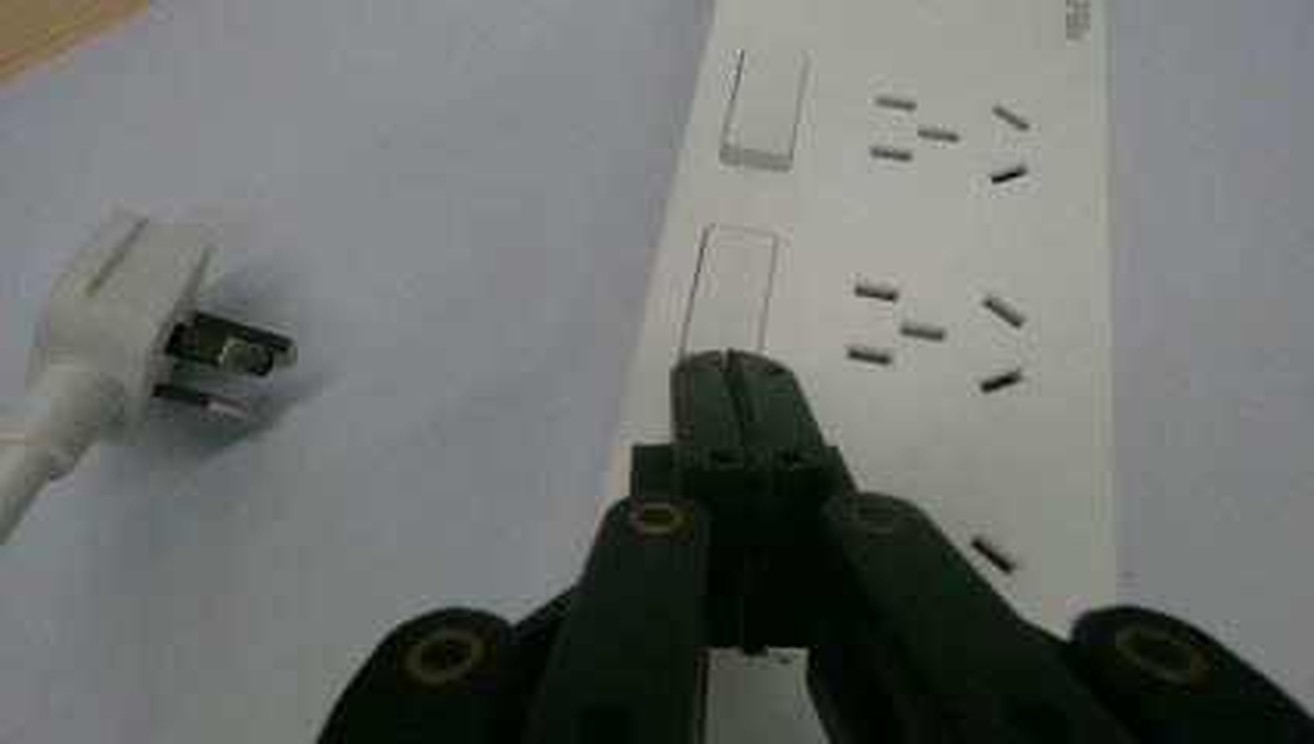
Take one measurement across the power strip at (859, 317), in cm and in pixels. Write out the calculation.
Real size ≈ 8.5 cm
Endpoints: (646, 317), (1107, 317)
Apparent size = 1107 − 646 = 461 px
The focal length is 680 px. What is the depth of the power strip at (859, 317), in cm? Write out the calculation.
Distance = focal length × real size / apparent size = 680 × 8.5 / 461 = 12.5 cm
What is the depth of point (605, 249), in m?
0.158
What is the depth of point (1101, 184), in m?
0.131
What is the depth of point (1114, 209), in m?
0.158
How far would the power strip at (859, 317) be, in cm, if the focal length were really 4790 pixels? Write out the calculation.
Distance = focal length × real size / apparent size = 4790 × 8.5 / 461 = 88.3 cm
